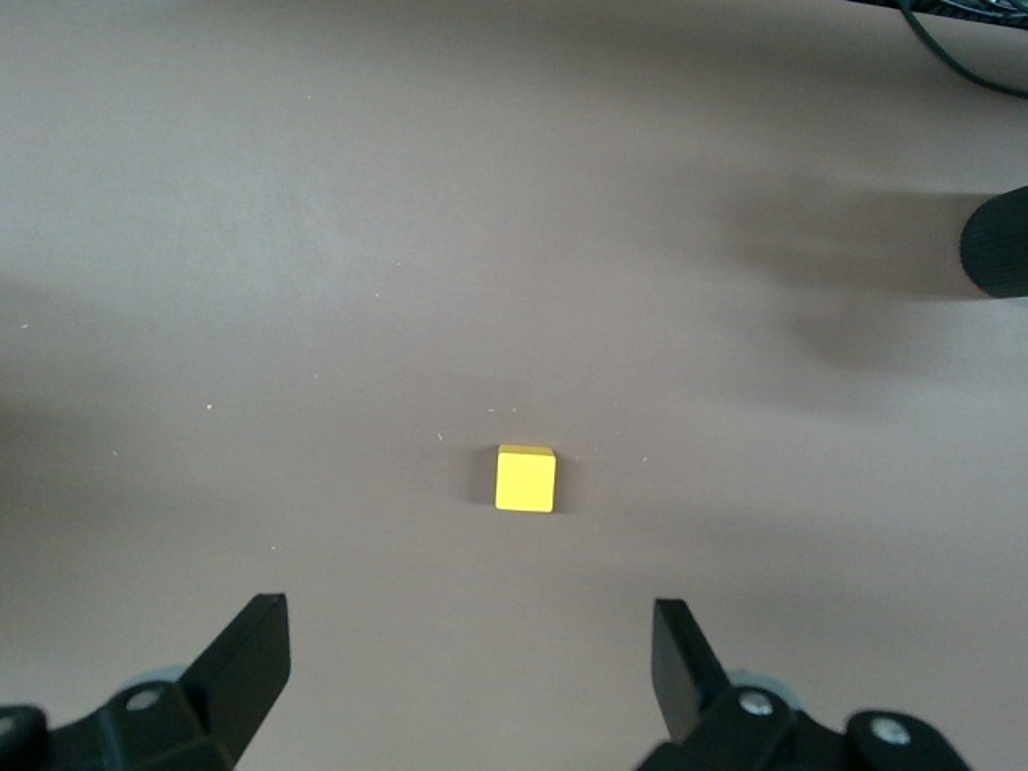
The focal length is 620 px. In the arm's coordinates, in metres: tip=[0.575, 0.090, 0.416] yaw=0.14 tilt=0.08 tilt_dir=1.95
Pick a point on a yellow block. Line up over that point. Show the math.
Yellow block: pixel (526, 469)
Going straight down, the gripper lands at: (511, 435)
Gap right in the picture ≈ 0.014 m
Gap up in the picture ≈ -0.025 m
Picture right, in the arm's axes = (cos(yaw), sin(yaw)) = (cos(0.14), sin(0.14)) = (0.990, 0.140)
Picture up, in the arm's axes = (-sin(yaw), cos(yaw)) = (-0.140, 0.990)
Move = gap right * picture right + gap up * picture up = 0.014 * (0.990, 0.140) + (-0.025) * (-0.140, 0.990) = (0.017, -0.023) m
Goal = tip + move = (0.575, 0.090) + (0.017, -0.023) = (0.592, 0.067) m
Length of the move = sqrt(0.017^2 + (-0.023)^2) = 0.029 m
Lined up to begin with (within 0.02 m)? 0.029 >= 0.02, so no
